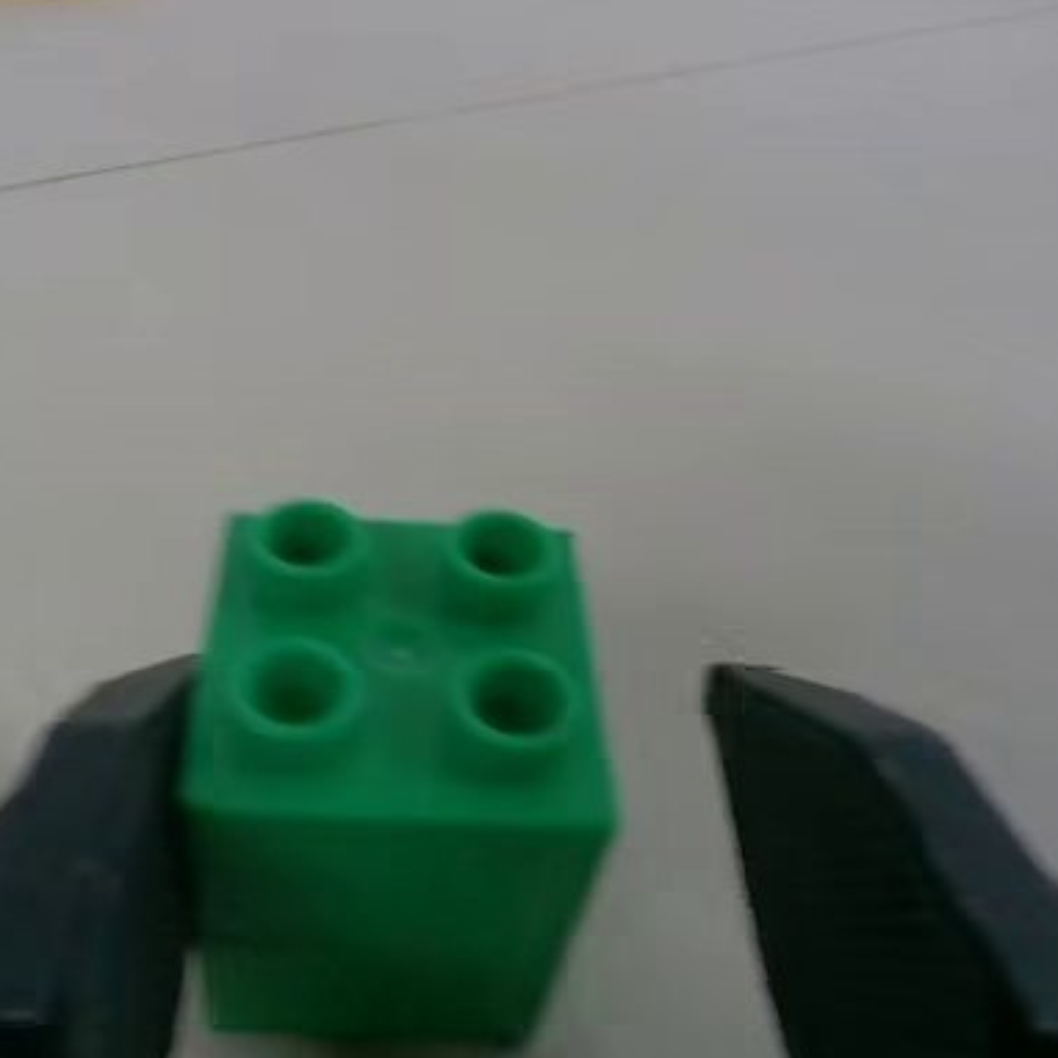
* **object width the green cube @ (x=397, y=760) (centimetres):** 3
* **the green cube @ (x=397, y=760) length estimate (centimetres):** 5
